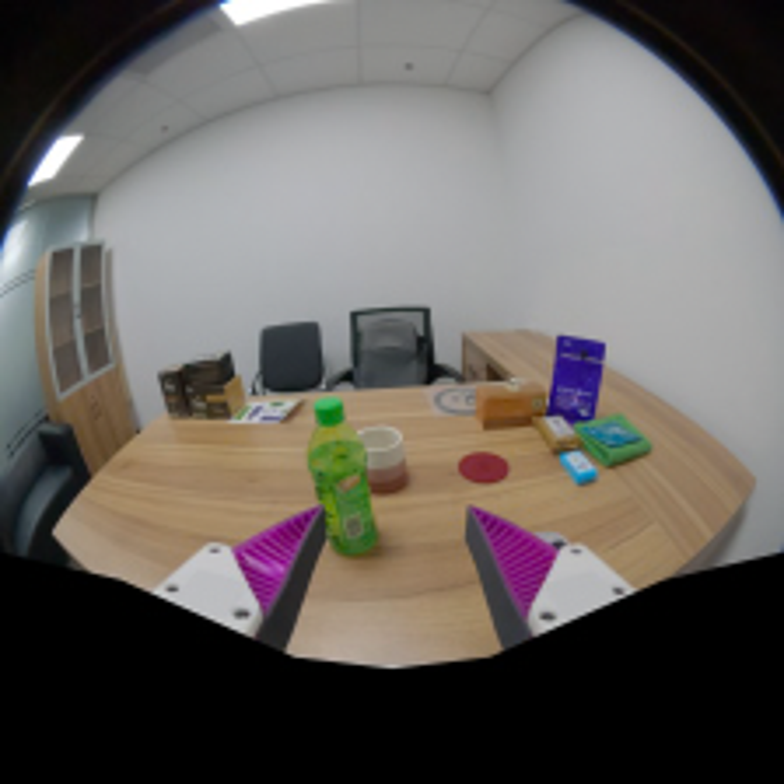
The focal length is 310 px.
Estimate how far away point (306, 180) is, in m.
1.513
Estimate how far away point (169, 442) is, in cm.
60.4
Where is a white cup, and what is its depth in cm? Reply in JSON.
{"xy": [386, 470], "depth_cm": 44.0}
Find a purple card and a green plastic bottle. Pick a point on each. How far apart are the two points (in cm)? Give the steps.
Purple card: pixel (579, 365), depth ≈ 57.4 cm
Green plastic bottle: pixel (337, 453), depth ≈ 29.1 cm
Gap in the image plane ≈ 47.0 cm
Depth gap = 57.4 - 29.1 = 28.3 cm
Total distance = √(gap in the image plane² + depth gap²) = √(47.0² + 28.3²) = 54.9 cm
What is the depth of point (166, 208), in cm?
144.1
